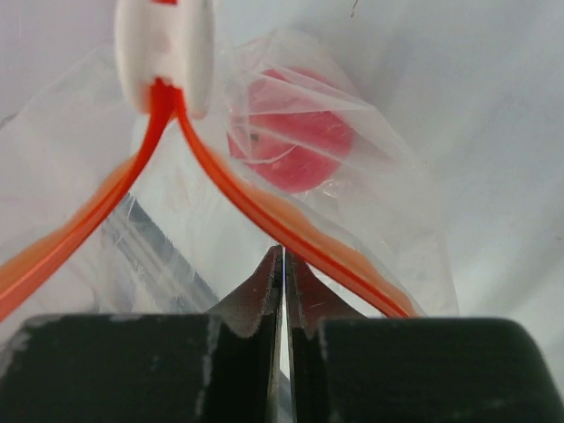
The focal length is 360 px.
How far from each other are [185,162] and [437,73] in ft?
0.868

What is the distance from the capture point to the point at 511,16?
0.574ft

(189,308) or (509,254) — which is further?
(189,308)

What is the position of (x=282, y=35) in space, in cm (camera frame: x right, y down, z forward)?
(0.0, -13.4, 26.9)

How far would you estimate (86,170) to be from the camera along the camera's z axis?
468 mm

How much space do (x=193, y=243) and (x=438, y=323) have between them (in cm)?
39.0

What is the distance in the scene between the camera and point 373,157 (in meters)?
0.237

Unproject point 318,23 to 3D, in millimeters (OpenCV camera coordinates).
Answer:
(25, -133, 248)

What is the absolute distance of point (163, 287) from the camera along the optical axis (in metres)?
0.465

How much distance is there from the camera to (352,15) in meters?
0.230

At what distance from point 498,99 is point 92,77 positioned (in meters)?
0.426

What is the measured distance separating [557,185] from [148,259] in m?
0.450

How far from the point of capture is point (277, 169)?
27.4 centimetres

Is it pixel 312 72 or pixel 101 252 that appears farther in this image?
pixel 101 252

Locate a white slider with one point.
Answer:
(163,50)

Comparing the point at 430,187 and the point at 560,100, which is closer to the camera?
the point at 560,100

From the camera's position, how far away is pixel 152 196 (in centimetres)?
44.8

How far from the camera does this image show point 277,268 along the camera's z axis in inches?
4.81
